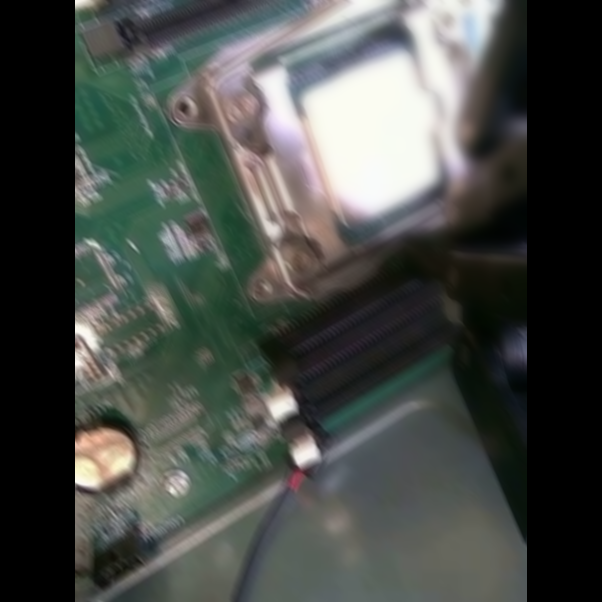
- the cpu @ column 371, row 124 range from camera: 14.3 centimeters
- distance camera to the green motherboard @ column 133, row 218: 13.2 centimeters
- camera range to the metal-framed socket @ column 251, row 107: 12.9 centimeters
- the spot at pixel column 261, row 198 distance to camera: 13.9 centimeters
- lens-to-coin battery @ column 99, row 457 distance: 14.2 centimeters
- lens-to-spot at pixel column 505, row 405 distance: 9.0 centimeters
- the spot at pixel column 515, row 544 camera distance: 12.6 centimeters
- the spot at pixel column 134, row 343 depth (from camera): 14.2 centimeters
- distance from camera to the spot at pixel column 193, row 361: 15.1 centimeters
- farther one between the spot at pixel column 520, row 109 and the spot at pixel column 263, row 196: the spot at pixel column 263, row 196
